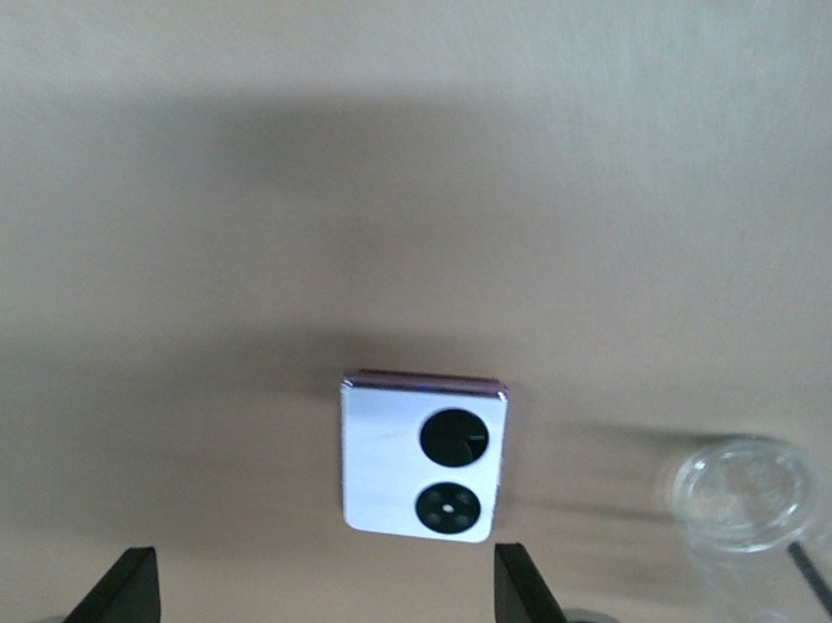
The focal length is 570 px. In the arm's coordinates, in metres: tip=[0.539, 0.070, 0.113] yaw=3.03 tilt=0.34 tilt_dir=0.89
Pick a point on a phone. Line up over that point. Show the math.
Phone: at (390, 460)
Spot straight below the gripper: (381, 389)
Offset right in the image ≈ 0.005 m
Offset up in the image ≈ -0.040 m
Image right, in the arm's axes = (cos(yaw), sin(yaw)) = (cos(3.03), sin(3.03)) = (-0.994, 0.111)
Image up, in the arm's axes = (-sin(yaw), cos(yaw)) = (-0.111, -0.994)
Move = offset right × image right + offset up × image up = 0.005 × (-0.994, 0.111) + (-0.040) × (-0.111, -0.994) = (-0.001, 0.040) m
Target = tip + move = (0.539, 0.070) + (-0.001, 0.040) = (0.538, 0.110) m
Length of the move = √((-0.001)² + 0.040²) = 0.040 m
Lined up before moving (within 0.02 m)? 0.040 ≥ 0.02, so no
